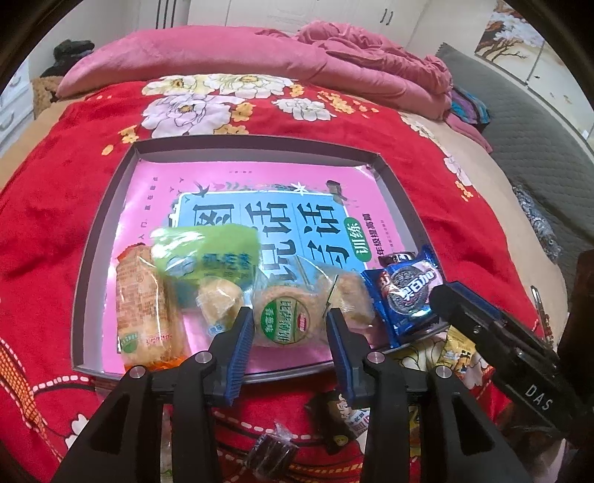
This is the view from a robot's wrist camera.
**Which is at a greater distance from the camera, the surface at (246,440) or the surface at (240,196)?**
The surface at (240,196).

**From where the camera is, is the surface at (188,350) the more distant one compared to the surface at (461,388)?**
Yes.

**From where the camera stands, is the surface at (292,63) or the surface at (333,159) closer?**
The surface at (333,159).

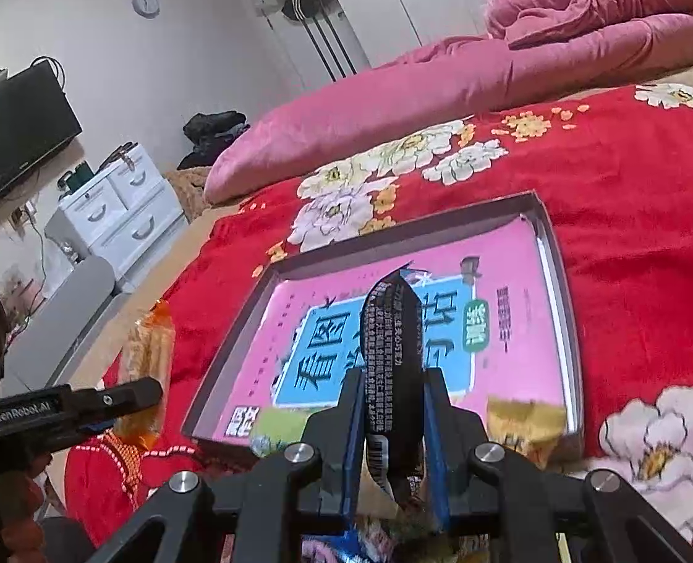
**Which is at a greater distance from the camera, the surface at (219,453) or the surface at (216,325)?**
The surface at (216,325).

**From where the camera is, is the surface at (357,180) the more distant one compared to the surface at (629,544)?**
Yes.

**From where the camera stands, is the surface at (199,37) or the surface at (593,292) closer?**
The surface at (593,292).

